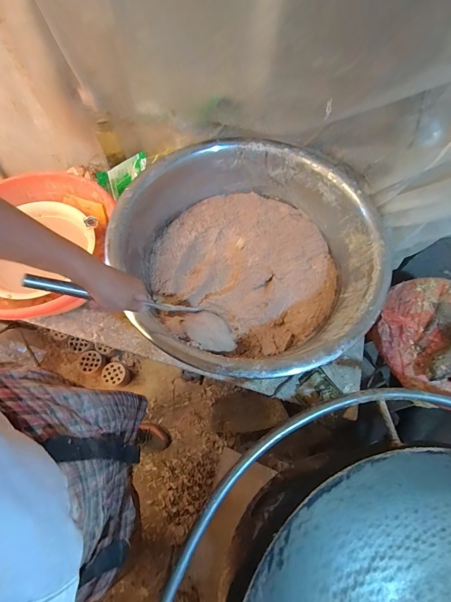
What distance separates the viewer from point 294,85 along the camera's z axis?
0.61 m

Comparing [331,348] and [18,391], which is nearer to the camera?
[18,391]

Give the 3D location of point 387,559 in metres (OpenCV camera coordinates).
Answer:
(0.216, 0.342, 0.389)

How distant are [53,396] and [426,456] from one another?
0.57 metres

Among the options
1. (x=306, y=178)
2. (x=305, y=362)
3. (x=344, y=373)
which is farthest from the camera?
(x=306, y=178)

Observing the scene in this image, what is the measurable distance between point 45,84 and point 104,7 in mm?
394

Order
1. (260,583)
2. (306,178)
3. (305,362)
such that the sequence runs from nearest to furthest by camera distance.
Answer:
(260,583) < (305,362) < (306,178)

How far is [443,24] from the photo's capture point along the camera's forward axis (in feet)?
1.58

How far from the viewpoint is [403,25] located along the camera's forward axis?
0.49 meters

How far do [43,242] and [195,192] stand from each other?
530 millimetres

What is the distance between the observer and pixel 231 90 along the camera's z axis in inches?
25.36

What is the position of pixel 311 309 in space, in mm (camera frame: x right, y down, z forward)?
(210, 21, 717)

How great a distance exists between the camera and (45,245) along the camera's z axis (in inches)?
14.27

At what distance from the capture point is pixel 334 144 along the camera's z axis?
0.73 metres

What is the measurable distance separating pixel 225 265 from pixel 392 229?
1.382 ft

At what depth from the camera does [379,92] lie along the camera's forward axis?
0.58 m

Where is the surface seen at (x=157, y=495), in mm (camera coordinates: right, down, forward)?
(-257, 741, 1116)

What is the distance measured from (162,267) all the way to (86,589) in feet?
2.07

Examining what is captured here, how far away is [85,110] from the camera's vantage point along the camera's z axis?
81.3cm

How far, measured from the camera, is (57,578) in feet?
0.73

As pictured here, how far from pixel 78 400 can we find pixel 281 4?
757 mm

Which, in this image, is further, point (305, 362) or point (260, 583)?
point (305, 362)
